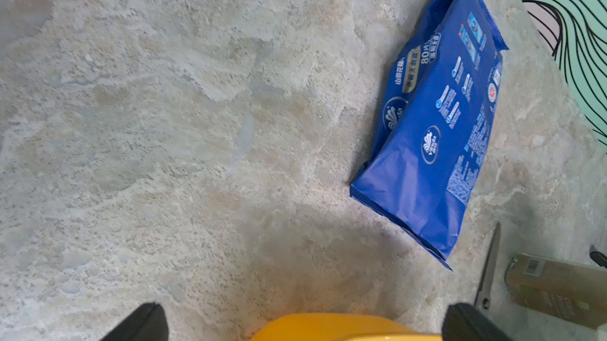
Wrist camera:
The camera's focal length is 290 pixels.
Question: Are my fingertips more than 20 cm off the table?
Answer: no

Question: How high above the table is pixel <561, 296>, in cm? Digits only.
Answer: 5.1

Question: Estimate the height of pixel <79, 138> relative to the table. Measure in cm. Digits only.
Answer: 0.0

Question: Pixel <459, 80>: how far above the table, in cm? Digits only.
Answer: 3.9

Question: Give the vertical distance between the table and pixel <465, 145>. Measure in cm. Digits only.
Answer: 3.1

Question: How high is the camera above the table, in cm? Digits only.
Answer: 17.5

